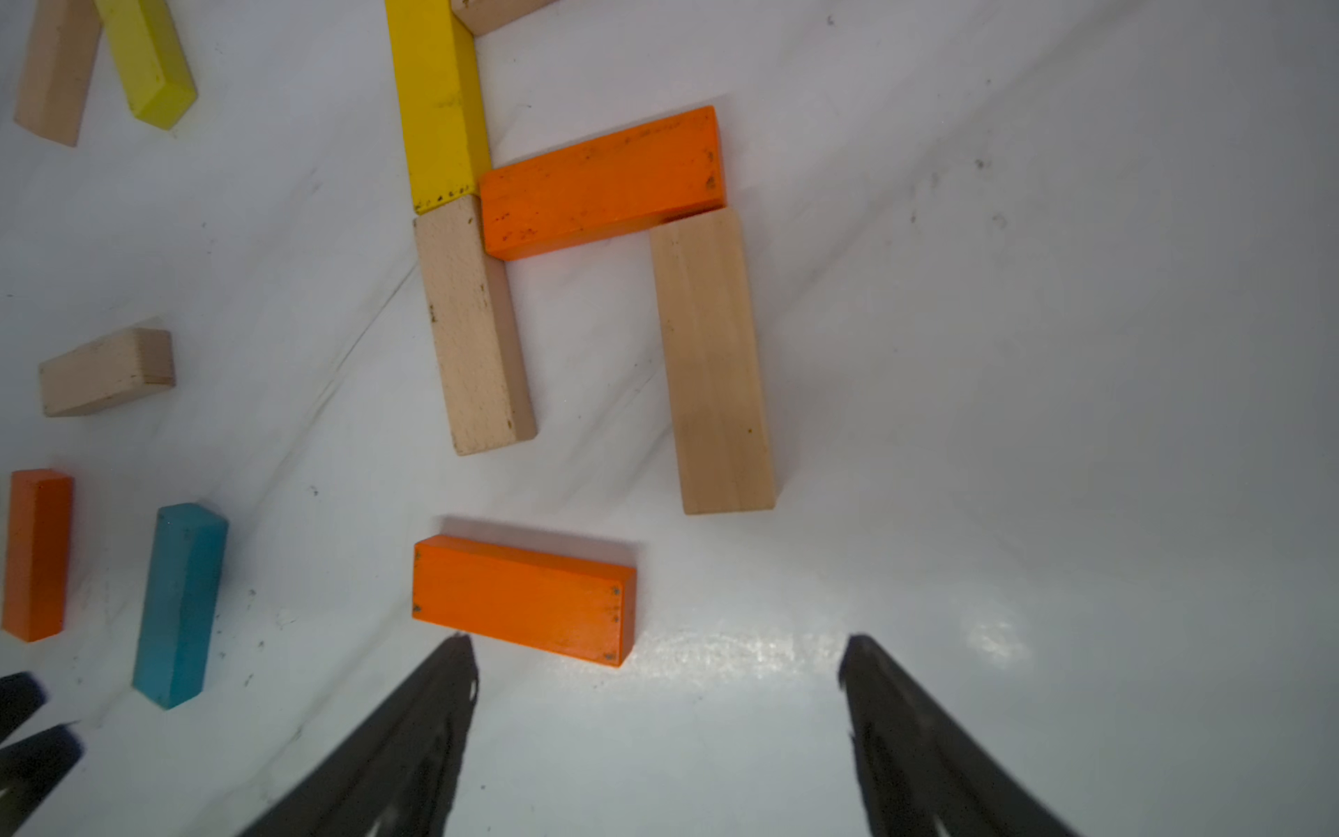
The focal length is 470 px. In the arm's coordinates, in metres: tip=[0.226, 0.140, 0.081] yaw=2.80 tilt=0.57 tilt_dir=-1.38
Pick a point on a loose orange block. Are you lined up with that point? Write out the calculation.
Loose orange block: at (521, 597)
Where the gripper would land: (721, 560)
Gap right in the image ≈ -0.069 m
Gap up in the image ≈ -0.014 m
Image right, in the arm's axes = (cos(yaw), sin(yaw)) = (cos(2.80), sin(2.80)) = (-0.942, 0.335)
Image up, in the arm's axes = (-sin(yaw), cos(yaw)) = (-0.335, -0.942)
Move = gap right × image right + gap up × image up = -0.069 × (-0.942, 0.335) + (-0.014) × (-0.335, -0.942) = (0.070, -0.010) m
New position = tip + move = (0.226, 0.140) + (0.070, -0.010) = (0.296, 0.130) m
Length of the move = √(0.070² + (-0.010)²) = 0.071 m
Lined up (within 0.02 m)? 0.071 ≥ 0.02, so no
